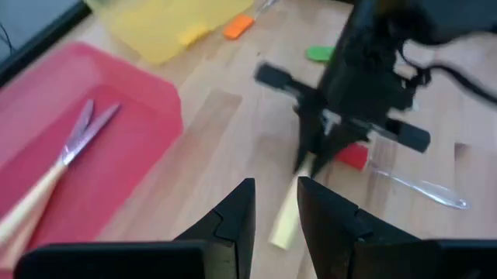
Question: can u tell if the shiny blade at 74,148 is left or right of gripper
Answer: Pretty sure it's left.

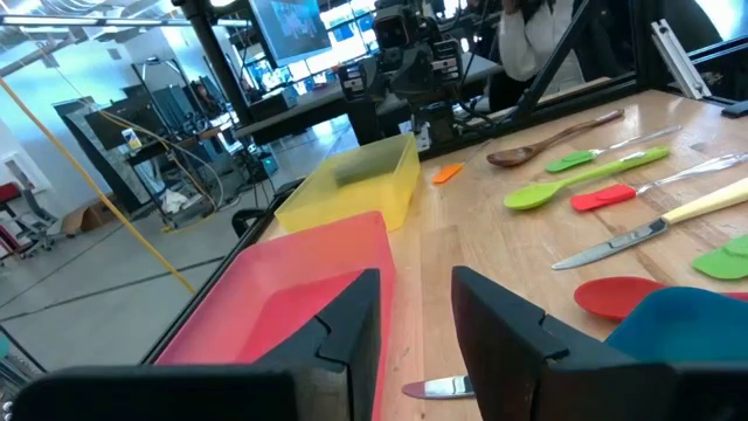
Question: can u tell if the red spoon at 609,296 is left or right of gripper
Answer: Pretty sure it's right.

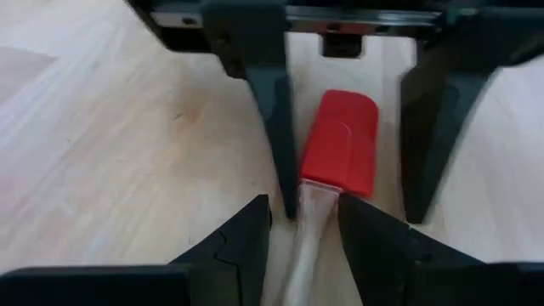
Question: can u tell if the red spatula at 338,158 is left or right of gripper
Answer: Pretty sure it's right.

